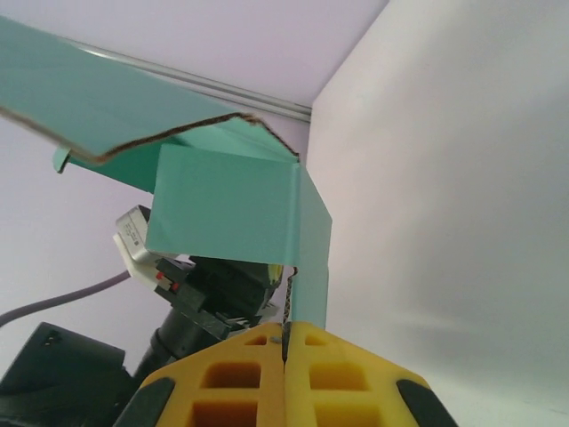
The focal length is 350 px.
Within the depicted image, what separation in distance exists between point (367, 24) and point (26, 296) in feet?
2.48

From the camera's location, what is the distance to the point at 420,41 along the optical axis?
1.375 feet

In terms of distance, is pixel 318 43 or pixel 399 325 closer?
pixel 399 325

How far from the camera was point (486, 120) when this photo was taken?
0.980 ft

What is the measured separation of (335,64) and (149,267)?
570 millimetres

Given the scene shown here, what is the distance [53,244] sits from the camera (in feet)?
2.07

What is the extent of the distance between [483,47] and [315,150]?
1.452 feet

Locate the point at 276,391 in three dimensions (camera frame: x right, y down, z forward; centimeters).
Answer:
(-0.2, 3.2, 6.1)

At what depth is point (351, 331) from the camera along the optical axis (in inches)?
18.04

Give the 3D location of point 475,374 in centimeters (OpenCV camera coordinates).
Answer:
(14.5, 12.5, 26.5)

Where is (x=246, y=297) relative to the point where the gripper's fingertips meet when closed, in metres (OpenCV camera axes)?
(-0.029, 0.025, 0.156)

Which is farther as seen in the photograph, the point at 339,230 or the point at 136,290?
the point at 136,290

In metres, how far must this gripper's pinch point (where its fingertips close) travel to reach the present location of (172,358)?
0.19

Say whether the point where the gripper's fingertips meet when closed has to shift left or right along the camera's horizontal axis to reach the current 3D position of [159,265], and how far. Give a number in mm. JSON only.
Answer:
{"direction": "left", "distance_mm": 91}

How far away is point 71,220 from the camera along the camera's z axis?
0.64 m

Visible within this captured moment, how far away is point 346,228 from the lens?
53.0 centimetres

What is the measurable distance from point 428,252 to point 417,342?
3.44 inches

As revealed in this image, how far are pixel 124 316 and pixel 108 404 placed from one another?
0.45 metres

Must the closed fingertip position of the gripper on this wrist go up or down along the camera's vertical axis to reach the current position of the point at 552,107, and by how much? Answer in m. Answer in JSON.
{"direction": "up", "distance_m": 0.110}

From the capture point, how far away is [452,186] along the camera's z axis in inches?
12.74

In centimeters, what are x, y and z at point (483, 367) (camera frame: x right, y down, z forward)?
(14.8, 11.7, 25.9)

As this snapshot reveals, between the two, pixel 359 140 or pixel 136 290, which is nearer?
pixel 359 140

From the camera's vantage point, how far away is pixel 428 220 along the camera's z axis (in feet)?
1.14

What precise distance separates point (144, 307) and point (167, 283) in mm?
457

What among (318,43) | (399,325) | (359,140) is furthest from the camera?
(318,43)

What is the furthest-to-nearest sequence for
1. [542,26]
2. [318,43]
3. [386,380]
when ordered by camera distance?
[318,43] → [542,26] → [386,380]

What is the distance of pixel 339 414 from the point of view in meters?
0.06
